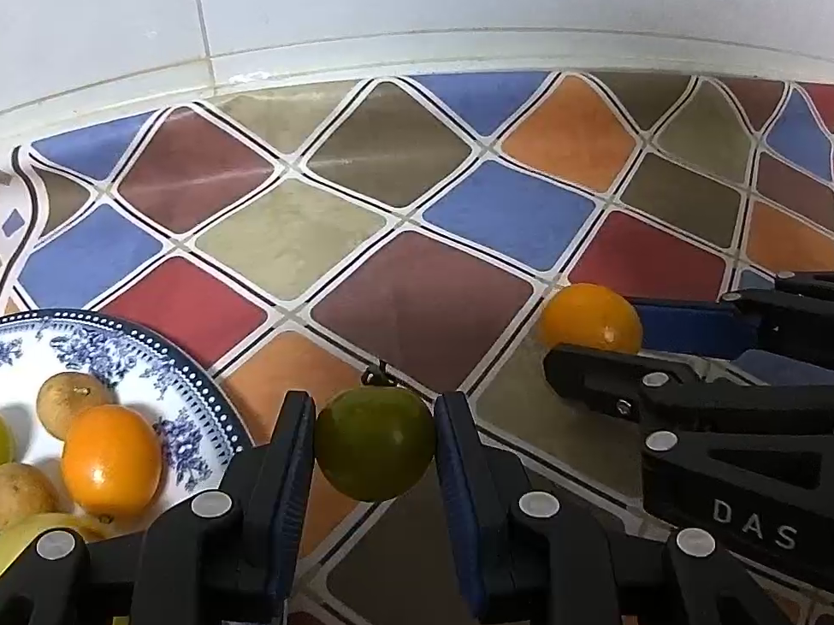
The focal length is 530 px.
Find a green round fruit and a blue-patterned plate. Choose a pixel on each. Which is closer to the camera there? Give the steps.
Green round fruit: pixel (375, 443), depth ≈ 10.9 cm
Blue-patterned plate: pixel (175, 367), depth ≈ 17.5 cm
Depths: 10.9 < 17.5
Closer to the camera: green round fruit
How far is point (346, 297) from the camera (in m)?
0.214
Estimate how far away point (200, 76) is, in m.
0.270
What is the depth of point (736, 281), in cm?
21.1
